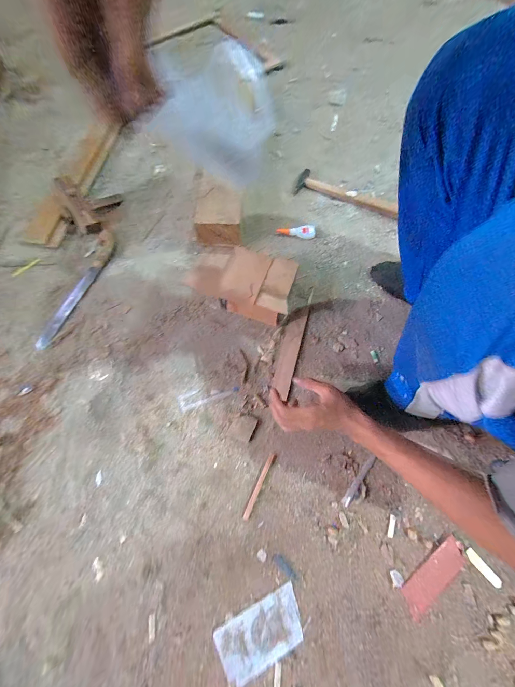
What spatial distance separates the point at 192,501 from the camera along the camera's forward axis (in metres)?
0.476

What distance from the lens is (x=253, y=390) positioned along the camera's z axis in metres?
0.543

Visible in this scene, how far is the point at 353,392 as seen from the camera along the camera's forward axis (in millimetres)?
535

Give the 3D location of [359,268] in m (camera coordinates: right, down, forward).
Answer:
(0.263, -0.193, 0.652)

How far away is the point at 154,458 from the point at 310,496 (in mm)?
310

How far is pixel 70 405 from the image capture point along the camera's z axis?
535 mm

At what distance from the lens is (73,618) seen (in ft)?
1.361

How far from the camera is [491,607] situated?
40.6 centimetres

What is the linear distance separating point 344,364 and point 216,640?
1.709 feet

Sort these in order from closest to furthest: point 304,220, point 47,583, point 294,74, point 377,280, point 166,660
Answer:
point 166,660
point 47,583
point 377,280
point 304,220
point 294,74

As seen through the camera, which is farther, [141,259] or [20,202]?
[20,202]

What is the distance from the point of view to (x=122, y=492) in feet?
1.573

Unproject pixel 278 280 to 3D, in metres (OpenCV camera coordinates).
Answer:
(0.046, -0.135, 0.543)

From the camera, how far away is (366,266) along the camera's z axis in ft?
2.142

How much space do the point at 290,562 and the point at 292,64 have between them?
166.8 cm

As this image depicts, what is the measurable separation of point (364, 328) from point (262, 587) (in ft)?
1.742

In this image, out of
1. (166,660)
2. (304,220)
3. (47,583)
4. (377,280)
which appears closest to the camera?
(166,660)

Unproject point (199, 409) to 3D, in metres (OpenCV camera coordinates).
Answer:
(-0.122, 0.140, 0.533)

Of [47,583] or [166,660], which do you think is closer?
[166,660]

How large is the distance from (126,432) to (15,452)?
21.3 cm

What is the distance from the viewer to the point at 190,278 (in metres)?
0.633

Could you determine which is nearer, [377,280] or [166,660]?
[166,660]

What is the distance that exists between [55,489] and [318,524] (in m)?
0.498
